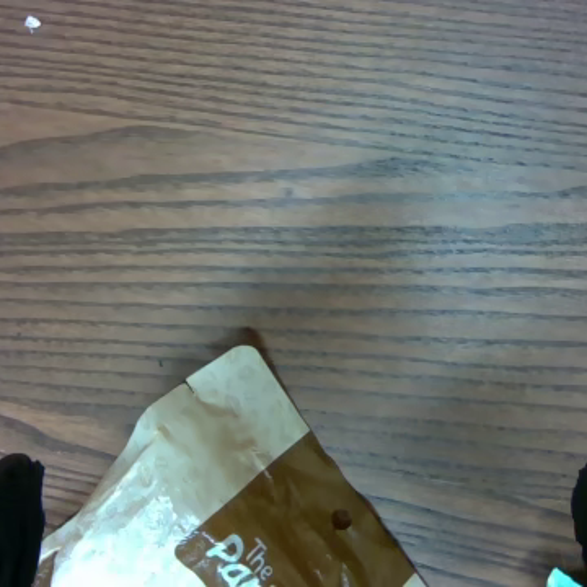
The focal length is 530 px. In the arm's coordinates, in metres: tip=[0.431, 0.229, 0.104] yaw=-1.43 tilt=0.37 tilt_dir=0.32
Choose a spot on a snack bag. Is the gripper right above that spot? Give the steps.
Snack bag: at (225, 507)
Going straight down, the gripper lands at: (342, 364)
Offset right in the picture ≈ -0.040 m
Offset up in the picture ≈ -0.047 m
Picture right, in the arm's axes = (cos(yaw), sin(yaw)) = (cos(-1.43), sin(-1.43)) = (0.140, -0.990)
Picture up, in the arm's axes = (-sin(yaw), cos(yaw)) = (0.990, 0.140)
Move = offset right × picture right + offset up × picture up = -0.040 × (0.140, -0.990) + (-0.047) × (0.990, 0.140) = (-0.052, 0.033) m
New position = tip + move = (0.431, 0.229) + (-0.052, 0.033) = (0.379, 0.262) m
Distance to move = √((-0.052)² + 0.033²) = 0.062 m
Lined up (within 0.02 m)? 0.062 ≥ 0.02, so no
